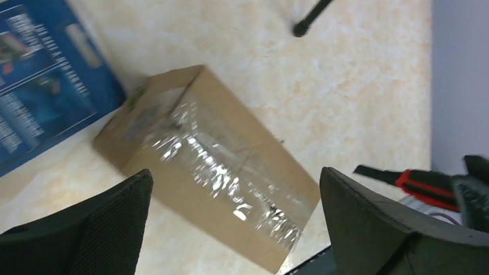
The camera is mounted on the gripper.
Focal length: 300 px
**Is the red-and-black utility knife rightward of where the gripper currently is? Write 1 for yes and 0 for no.**
1

**What depth would a depth sensor at the camera report for the box at (183, 132) in mm?**
Approximately 198 millimetres

**How far must I translate sideways so my jaws align with the box at (183, 132) in mm?**
Left: 37 millimetres

